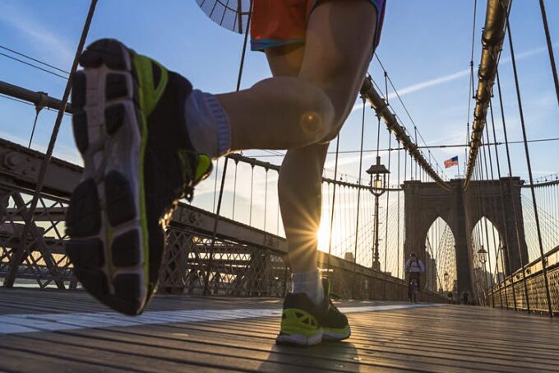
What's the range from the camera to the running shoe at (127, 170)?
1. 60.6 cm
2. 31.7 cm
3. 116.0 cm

1

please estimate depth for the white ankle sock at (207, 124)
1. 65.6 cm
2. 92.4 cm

1

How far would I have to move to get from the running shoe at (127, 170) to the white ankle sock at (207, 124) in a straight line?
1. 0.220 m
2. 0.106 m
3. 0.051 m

2

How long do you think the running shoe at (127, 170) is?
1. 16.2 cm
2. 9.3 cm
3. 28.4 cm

3

